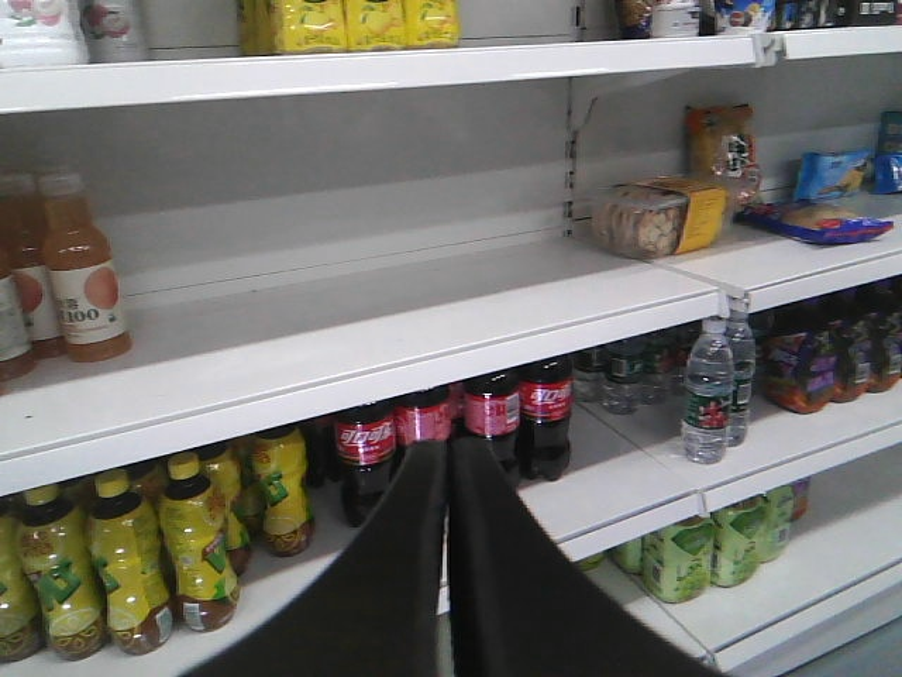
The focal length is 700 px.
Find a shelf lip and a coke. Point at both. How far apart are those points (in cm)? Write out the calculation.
Shelf lip: pixel (99, 85), depth ≈ 52.0 cm
Coke: pixel (546, 380), depth ≈ 95.9 cm
Offset in the image plane ≈ 46.9 cm
Depth offset = 95.9 - 52.0 = 43.9 cm
Total distance = √(offset in the image plane² + depth offset²) = √(46.9² + 43.9²) = 64.2 cm
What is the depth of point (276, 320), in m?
0.853
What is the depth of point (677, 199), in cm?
98.1
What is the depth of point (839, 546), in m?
1.240
